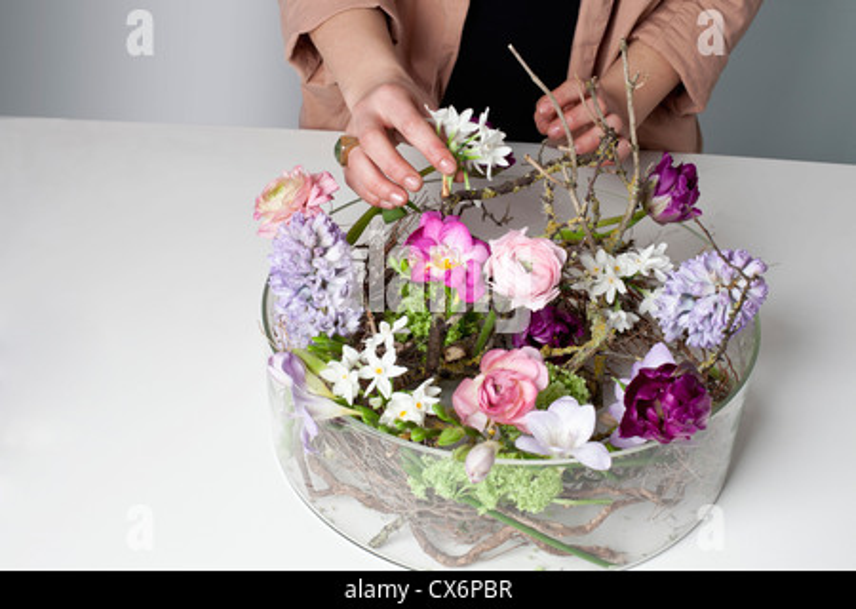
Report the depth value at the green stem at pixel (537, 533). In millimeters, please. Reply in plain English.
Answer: The green stem at pixel (537, 533) sits 1136mm from the camera.
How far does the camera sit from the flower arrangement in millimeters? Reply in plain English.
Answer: The distance from the camera to the flower arrangement is 1192mm.
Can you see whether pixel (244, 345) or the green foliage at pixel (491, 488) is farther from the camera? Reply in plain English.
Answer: Of the pair pixel (244, 345) and the green foliage at pixel (491, 488), the one farther out is pixel (244, 345).
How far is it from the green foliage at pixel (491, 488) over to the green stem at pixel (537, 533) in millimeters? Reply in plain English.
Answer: Measured point to point, the green foliage at pixel (491, 488) and the green stem at pixel (537, 533) are 73mm apart.
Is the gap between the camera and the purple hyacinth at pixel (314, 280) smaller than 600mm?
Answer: No
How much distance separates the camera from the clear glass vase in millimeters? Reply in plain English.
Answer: The clear glass vase sits 1119mm from the camera.
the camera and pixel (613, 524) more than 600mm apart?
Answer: Yes
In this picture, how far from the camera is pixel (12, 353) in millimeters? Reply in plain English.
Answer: Pixel (12, 353) sits 1331mm from the camera.
